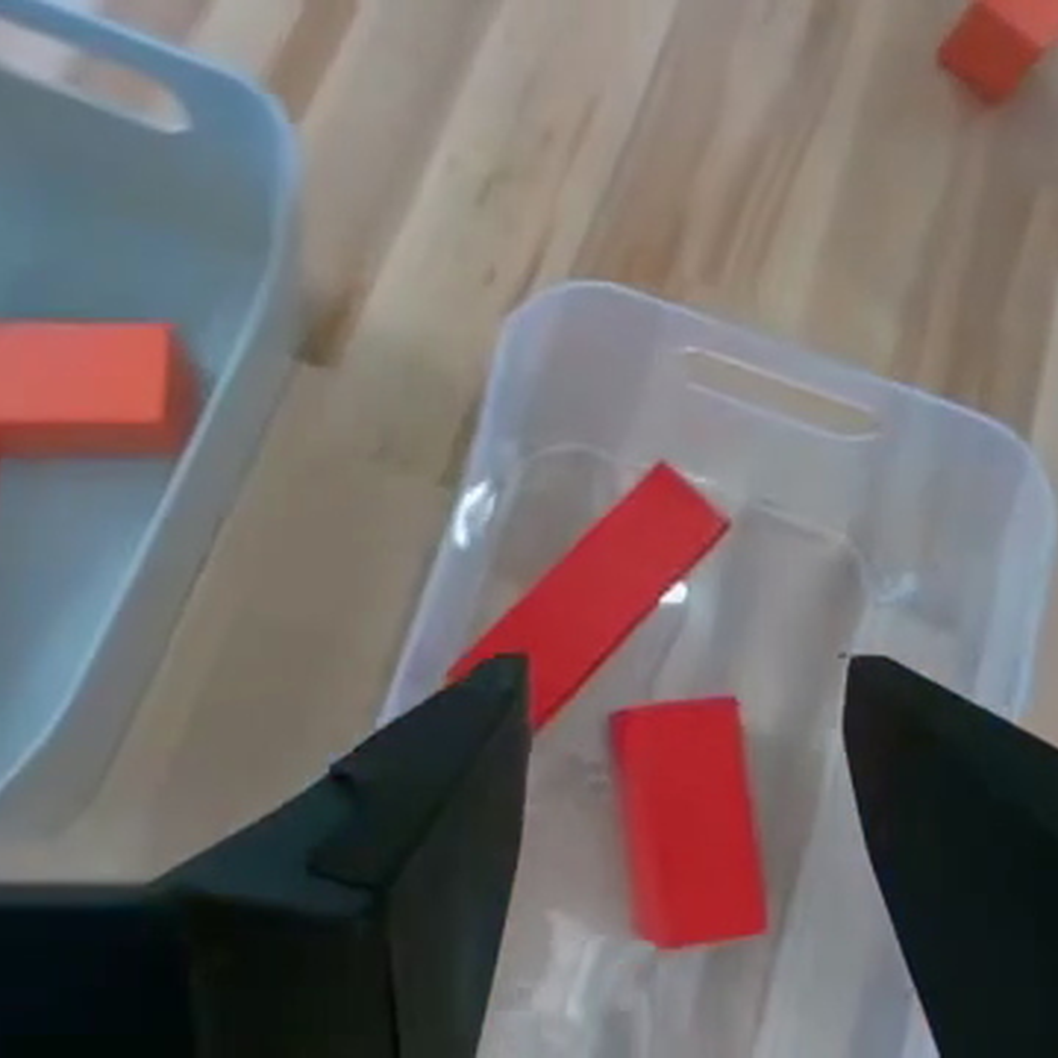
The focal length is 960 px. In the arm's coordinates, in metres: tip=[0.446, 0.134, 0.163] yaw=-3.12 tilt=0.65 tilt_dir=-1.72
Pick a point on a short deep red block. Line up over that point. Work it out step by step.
Short deep red block: at (692, 818)
Spot straight below the gripper: (575, 776)
Offset right in the picture ≈ 0.029 m
Offset up in the picture ≈ -0.012 m
Picture right, in the arm's axes = (cos(yaw), sin(yaw)) = (cos(-3.12), sin(-3.12)) = (-1.000, -0.022)
Picture up, in the arm's axes = (-sin(yaw), cos(yaw)) = (0.022, -1.000)
Move = offset right × picture right + offset up × picture up = 0.029 × (-1.000, -0.022) + (-0.012) × (0.022, -1.000) = (-0.029, 0.011) m
Target = tip + move = (0.446, 0.134) + (-0.029, 0.011) = (0.417, 0.145) m
Length of the move = √((-0.029)² + 0.011²) = 0.031 m
Already lined up (within 0.02 m)? 0.031 ≥ 0.02, so no
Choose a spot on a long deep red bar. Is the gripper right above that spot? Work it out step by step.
Long deep red bar: at (586, 598)
Spot straight below the gripper: (575, 776)
Offset right in the picture ≈ 0.001 m
Offset up in the picture ≈ 0.048 m
Picture right, in the arm's axes = (cos(yaw), sin(yaw)) = (cos(-3.12), sin(-3.12)) = (-1.000, -0.022)
Picture up, in the arm's axes = (-sin(yaw), cos(yaw)) = (0.022, -1.000)
Move = offset right × picture right + offset up × picture up = 0.001 × (-1.000, -0.022) + 0.048 × (0.022, -1.000) = (0.000, -0.048) m
Target = tip + move = (0.446, 0.134) + (0.000, -0.048) = (0.446, 0.086) m
Length of the move = √(0.000² + (-0.048)²) = 0.048 m
Lined up (within 0.02 m)? 0.048 ≥ 0.02, so no
